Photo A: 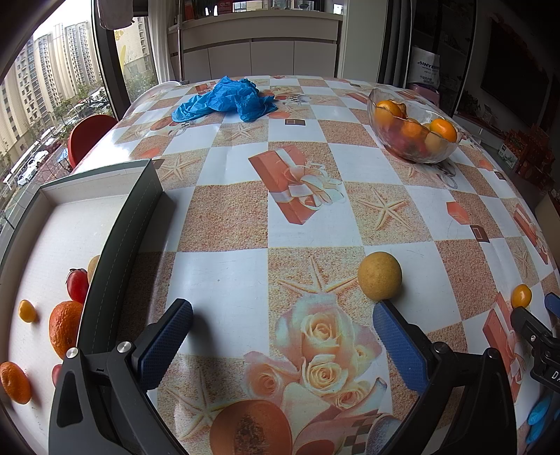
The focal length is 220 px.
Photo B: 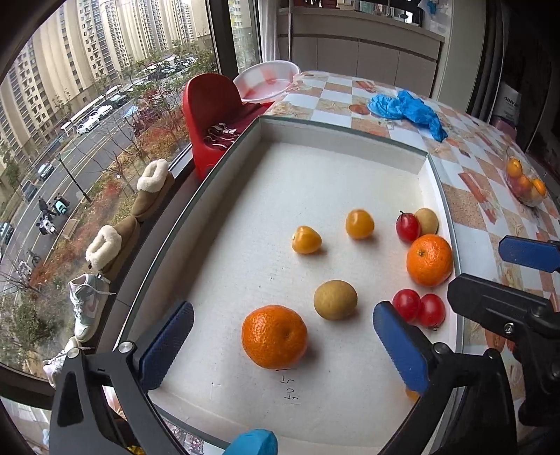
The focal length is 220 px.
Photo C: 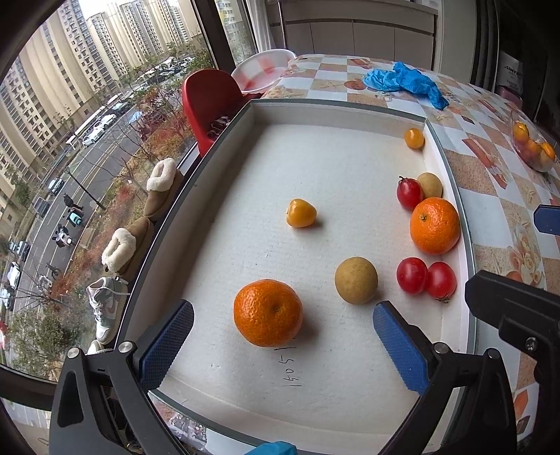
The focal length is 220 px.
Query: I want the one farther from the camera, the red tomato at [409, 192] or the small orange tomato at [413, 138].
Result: The small orange tomato
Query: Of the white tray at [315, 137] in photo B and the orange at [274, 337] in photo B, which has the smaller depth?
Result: The orange
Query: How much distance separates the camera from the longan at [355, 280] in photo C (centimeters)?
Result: 11.0 centimeters
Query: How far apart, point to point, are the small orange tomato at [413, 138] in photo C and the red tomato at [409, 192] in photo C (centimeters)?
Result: 9.2 centimeters
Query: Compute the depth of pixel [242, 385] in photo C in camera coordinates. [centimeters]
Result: 10.8 centimeters
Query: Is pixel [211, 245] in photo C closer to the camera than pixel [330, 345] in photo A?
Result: No
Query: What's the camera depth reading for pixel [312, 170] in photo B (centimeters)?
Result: 21.7 centimeters
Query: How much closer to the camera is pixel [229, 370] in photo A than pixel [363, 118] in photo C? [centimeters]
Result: 10.9 centimeters
